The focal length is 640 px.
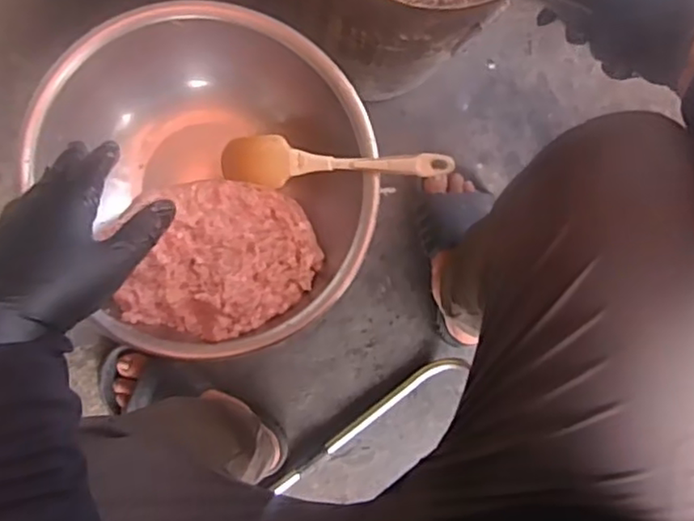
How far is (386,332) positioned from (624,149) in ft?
1.812

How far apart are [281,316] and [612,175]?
31.3 centimetres

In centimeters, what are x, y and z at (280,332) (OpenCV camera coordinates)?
(-6.1, 6.6, 58.6)

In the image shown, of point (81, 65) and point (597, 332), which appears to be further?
point (81, 65)

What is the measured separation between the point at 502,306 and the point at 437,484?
15.6cm

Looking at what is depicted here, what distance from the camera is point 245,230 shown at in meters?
0.595

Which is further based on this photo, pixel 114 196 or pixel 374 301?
pixel 374 301

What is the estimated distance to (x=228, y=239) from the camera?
0.593 metres

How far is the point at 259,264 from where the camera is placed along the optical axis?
0.590m

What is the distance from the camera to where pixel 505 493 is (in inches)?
19.67

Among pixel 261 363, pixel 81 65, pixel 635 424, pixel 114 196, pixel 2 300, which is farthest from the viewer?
pixel 261 363

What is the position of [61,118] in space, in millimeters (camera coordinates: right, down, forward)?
(-249, -124, 558)

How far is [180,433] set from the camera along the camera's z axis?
0.657 meters

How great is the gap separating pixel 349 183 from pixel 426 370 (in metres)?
0.411

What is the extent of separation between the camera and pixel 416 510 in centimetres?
53.1

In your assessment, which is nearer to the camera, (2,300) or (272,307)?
(2,300)

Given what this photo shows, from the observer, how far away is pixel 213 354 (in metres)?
0.571

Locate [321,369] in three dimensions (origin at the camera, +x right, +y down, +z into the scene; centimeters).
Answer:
(-3.7, 15.9, 93.5)

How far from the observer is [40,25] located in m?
0.849

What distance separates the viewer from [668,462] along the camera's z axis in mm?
456

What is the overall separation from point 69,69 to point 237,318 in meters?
0.260

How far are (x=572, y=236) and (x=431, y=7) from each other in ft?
0.931

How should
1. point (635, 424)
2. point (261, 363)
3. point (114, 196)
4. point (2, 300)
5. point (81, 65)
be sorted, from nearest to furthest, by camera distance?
point (2, 300) < point (635, 424) < point (81, 65) < point (114, 196) < point (261, 363)
